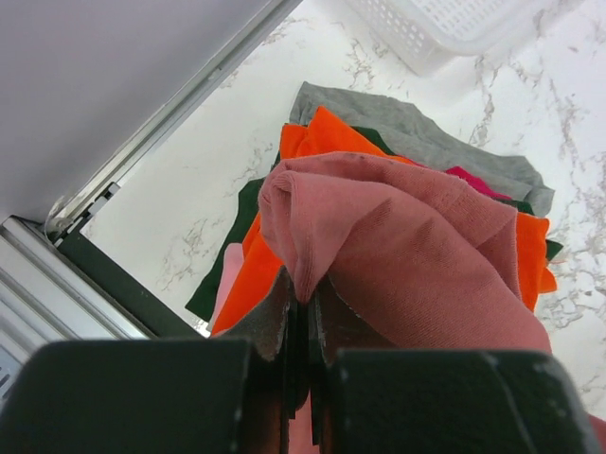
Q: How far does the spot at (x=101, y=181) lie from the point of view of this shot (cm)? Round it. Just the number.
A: 40
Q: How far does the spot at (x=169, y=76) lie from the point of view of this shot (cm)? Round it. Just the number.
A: 41
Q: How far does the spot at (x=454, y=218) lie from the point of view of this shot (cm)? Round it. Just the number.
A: 13
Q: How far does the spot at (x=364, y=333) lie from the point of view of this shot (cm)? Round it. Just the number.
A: 8
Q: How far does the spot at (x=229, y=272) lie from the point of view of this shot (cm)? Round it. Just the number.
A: 32
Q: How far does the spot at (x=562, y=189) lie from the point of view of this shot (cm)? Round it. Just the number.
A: 41
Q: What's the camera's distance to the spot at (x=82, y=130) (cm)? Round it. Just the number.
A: 37
